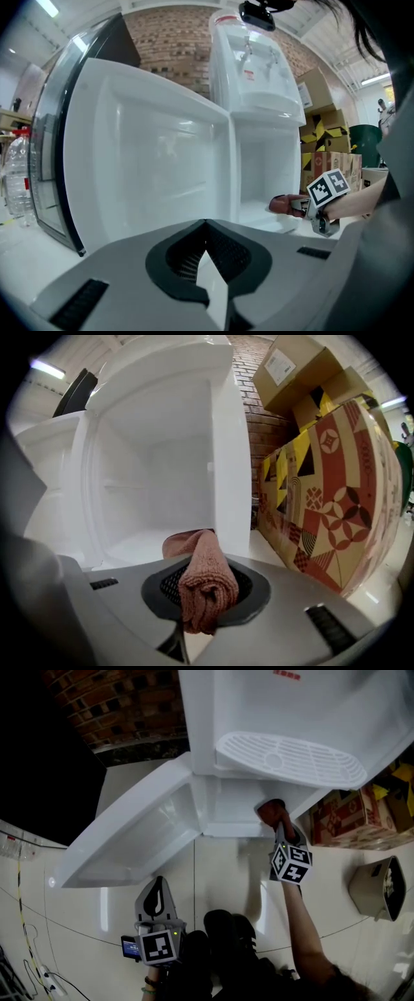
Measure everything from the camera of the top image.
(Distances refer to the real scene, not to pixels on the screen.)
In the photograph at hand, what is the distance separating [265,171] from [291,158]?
15.9 centimetres

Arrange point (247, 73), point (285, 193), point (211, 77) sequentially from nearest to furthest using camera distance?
point (247, 73)
point (285, 193)
point (211, 77)

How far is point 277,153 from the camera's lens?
0.421m

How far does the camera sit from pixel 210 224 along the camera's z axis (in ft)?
0.306

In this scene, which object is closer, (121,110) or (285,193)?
(121,110)

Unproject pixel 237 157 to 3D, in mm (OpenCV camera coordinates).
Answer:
(84, -22, 281)

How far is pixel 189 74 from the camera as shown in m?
0.622

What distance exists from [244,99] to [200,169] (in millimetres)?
215

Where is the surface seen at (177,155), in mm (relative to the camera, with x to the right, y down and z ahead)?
(-52, -18, 184)

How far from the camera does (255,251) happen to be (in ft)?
0.165

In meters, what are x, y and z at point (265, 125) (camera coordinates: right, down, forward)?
(0.188, -0.129, 0.303)

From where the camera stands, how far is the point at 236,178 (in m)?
0.270

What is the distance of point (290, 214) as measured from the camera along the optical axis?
11.76 inches

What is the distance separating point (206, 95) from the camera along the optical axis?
0.640 m

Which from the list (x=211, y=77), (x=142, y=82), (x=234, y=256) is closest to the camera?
(x=234, y=256)

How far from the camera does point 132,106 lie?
11.6 centimetres

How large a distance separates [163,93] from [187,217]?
22.1 centimetres

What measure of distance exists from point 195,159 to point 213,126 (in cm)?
9.9

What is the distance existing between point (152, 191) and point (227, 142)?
19.7 cm

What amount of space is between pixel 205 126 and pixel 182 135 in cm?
6.8

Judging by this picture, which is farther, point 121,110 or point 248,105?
point 248,105

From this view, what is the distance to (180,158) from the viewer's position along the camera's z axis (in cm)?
18.9
